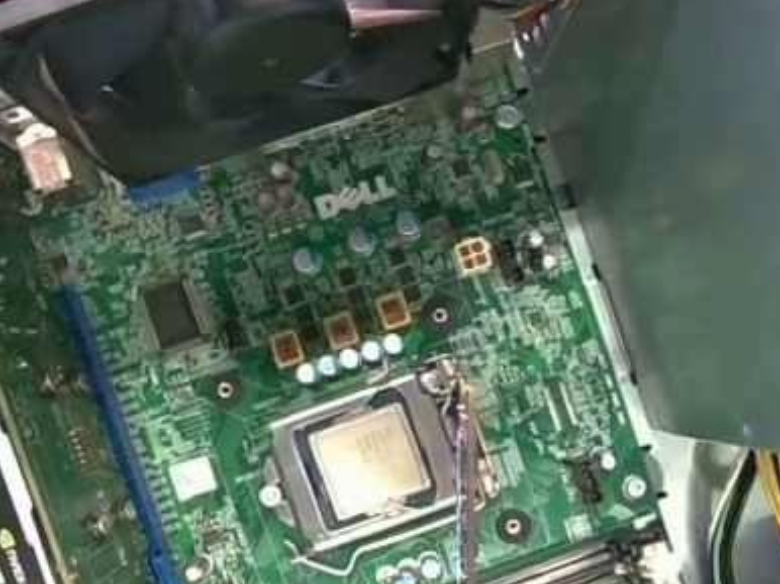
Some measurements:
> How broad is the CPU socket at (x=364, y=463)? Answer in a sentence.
It measures about 2.3 in.
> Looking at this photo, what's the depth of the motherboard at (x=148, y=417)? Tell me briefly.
Maybe 10.4 in.
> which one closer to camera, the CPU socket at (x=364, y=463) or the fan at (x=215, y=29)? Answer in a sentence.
The fan is closer.
